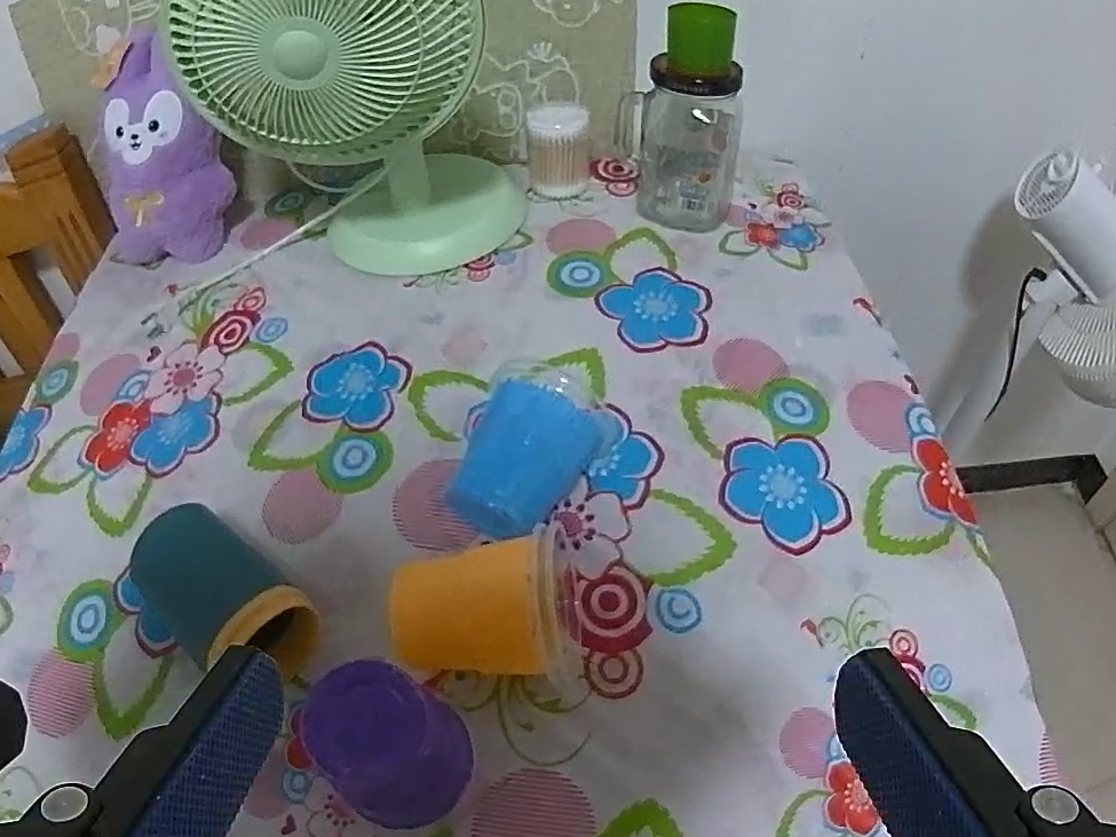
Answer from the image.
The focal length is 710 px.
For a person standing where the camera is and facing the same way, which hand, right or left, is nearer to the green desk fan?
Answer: left
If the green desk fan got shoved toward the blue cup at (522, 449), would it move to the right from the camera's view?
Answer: yes
